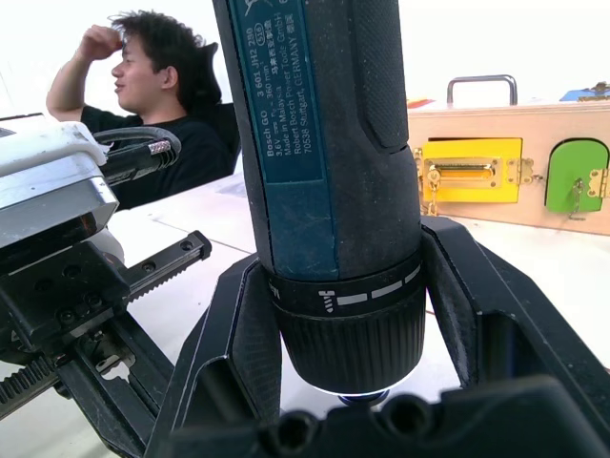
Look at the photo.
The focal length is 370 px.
Prompt: How far away from the viewer does the point at (490, 163) sit (cm)? Tell me briefly.
Response: The camera is 36cm from the point at (490, 163).

Prompt: the depth at the point at (69, 68) (cm)? Tell me briefly.
Response: That's 83cm.

Prompt: Between the point at (129, 432) and the point at (125, 66), what's closest to the camera? Tell me briefly.
Response: Closer: the point at (129, 432)

Prompt: Looking at this photo, would you say the point at (367, 398) is nearer to the camera than the point at (459, 120)? (yes/no)
Response: Yes.

Prompt: So how far is the point at (129, 432) from the point at (69, 68) (cm)? Tell me briefly.
Response: Roughly 96cm in a straight line.

Prompt: Estimate the distance from the camera to the point at (154, 119). [cm] Tell me briefly.
Response: I'd say 89cm.

Prompt: Not the pixel distance, the real one: how far is the point at (154, 119) from the point at (490, 163) (cm)? Tell me briefly.
Response: Close to 79cm.

